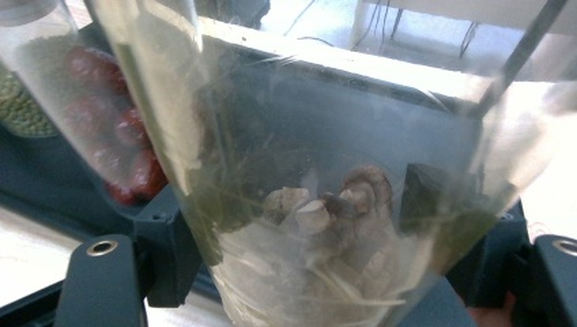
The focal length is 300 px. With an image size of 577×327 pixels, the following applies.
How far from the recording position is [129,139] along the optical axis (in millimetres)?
138

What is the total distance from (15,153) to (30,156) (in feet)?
0.03

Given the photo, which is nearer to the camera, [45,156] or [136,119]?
[136,119]

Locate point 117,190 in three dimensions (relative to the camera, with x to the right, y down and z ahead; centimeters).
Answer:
(-8.6, 1.4, 14.8)

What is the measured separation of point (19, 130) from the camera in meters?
0.19

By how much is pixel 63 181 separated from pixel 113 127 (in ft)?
0.22

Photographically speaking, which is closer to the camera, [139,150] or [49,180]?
[139,150]

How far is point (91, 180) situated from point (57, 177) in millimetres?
20

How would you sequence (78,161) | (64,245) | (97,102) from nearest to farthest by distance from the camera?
(97,102), (64,245), (78,161)

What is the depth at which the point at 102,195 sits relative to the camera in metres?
0.17

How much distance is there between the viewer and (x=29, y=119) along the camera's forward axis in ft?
0.60

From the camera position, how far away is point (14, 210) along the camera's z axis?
166 mm

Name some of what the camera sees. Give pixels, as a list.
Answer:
- glass jar (320, 205)

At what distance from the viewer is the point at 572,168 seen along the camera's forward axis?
21.0 centimetres

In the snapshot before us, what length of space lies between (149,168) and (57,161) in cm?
8.2

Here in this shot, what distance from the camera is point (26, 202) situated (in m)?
0.16

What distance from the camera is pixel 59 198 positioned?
16.1cm

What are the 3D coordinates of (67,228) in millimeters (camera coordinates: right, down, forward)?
(-116, 34, 155)
